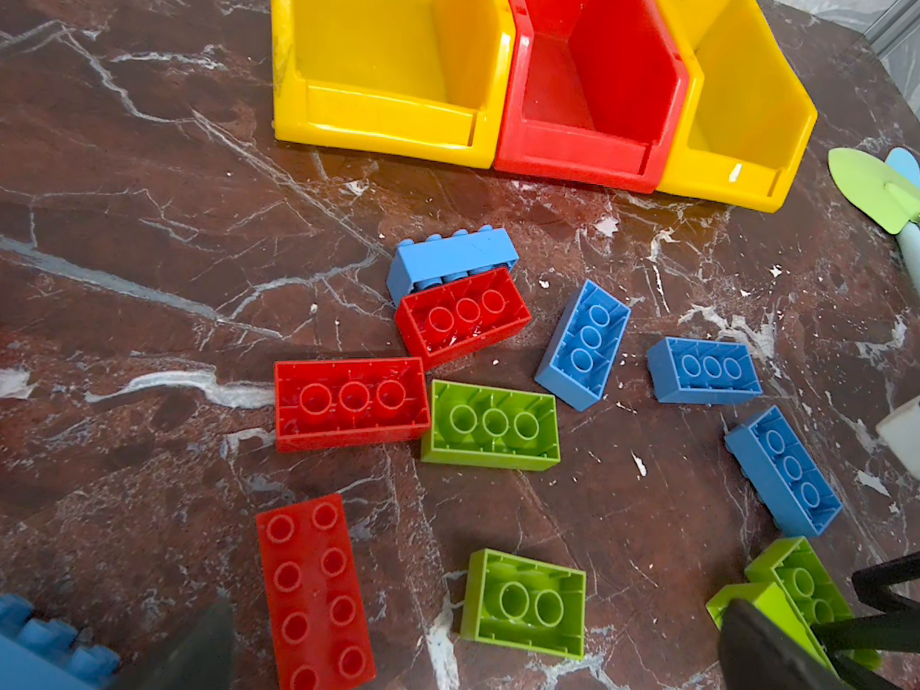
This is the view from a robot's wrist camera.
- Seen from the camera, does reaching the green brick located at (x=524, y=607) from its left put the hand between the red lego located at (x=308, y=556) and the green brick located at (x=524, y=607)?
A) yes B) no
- A
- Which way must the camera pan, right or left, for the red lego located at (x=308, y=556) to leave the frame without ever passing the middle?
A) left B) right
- B
